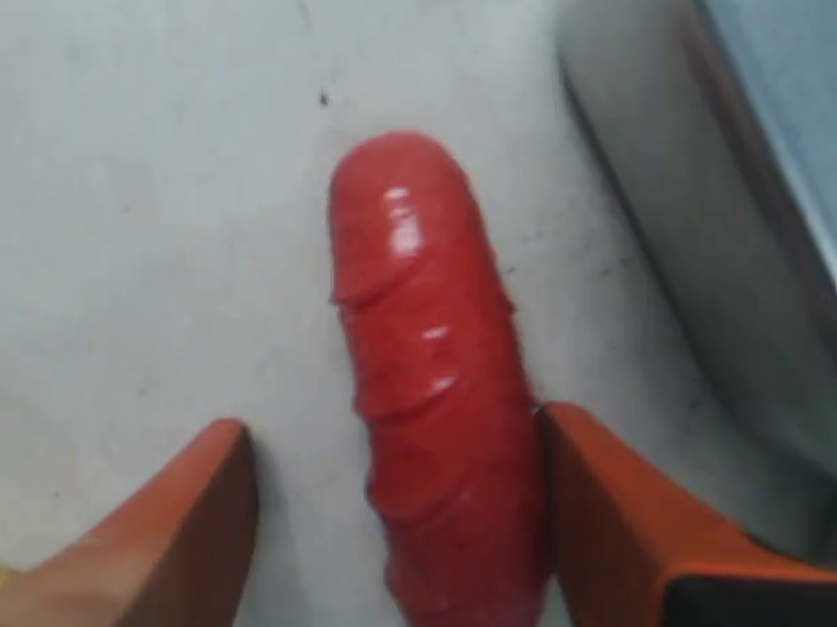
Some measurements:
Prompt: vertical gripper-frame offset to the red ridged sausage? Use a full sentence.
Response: On the wrist cam picture, the red ridged sausage is away from where the fingers aim, vertically, by 2.1 centimeters up.

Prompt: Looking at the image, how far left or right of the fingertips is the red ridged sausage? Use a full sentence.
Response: The left/right gap between the gripper fingers and the red ridged sausage measures 0.6 centimeters to the right.

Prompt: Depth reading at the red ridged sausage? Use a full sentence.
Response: The red ridged sausage lies at roughly 10.2 centimeters from the camera.

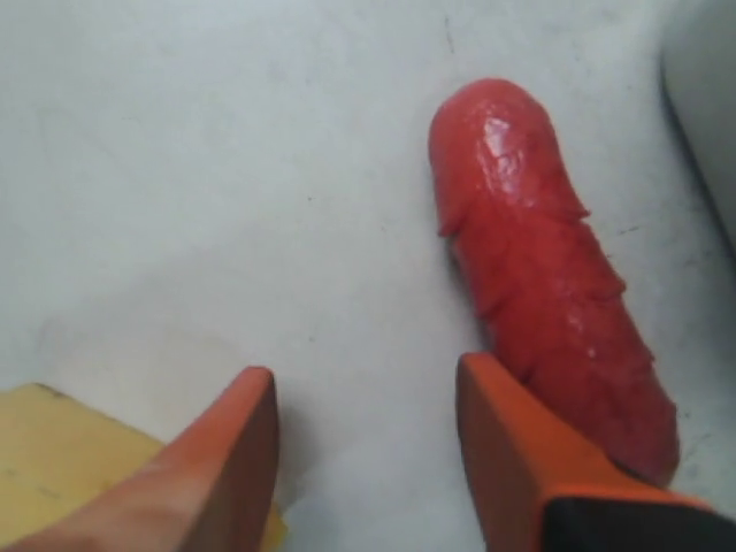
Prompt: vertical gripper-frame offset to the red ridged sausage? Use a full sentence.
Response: On the wrist cam picture, the red ridged sausage is away from where the fingers aim, vertically, by 3.0 centimeters up.

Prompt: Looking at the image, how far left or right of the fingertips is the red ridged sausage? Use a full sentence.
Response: The left/right gap between the gripper fingers and the red ridged sausage measures 3.2 centimeters to the right.

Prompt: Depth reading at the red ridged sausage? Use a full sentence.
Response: The red ridged sausage lies at roughly 10.7 centimeters from the camera.

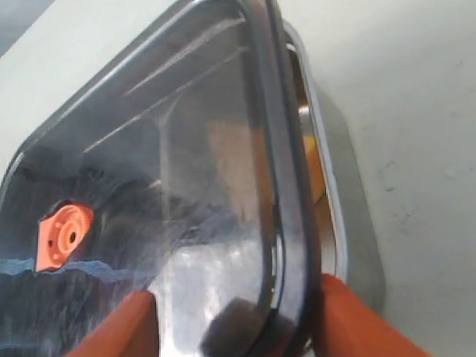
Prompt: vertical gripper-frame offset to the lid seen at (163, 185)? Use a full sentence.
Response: On the wrist cam picture, the lid seen at (163, 185) is away from where the fingers aim, vertically, by 2.0 centimeters up.

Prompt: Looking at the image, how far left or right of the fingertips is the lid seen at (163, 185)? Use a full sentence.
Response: The left/right gap between the gripper fingers and the lid seen at (163, 185) measures 2.7 centimeters to the left.

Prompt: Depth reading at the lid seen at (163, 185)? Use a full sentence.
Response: The lid seen at (163, 185) lies at roughly 16.7 centimeters from the camera.

